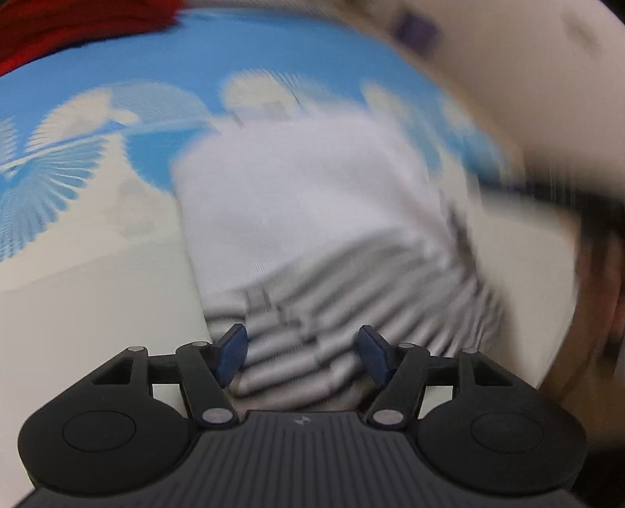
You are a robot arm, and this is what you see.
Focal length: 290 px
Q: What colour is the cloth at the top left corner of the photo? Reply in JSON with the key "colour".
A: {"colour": "red"}
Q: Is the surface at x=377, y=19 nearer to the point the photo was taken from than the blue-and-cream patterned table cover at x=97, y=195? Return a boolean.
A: False
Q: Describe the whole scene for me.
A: A black gripper with two dark blue fingertips reaches over a surface with a blue and cream patterned cover. In front of it lies a soft cloth item that is part white and part grey striped. Some red fabric is at the top left, and the right side of the view is blurry.
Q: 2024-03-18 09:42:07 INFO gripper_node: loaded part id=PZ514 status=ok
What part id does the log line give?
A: The part id in the log line is PZ514.
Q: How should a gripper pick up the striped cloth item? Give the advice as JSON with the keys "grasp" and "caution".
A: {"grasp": "Pinch a raised fold of the fabric between the fingers and lift slowly.", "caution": "Avoid catching the cover underneath along with it."}
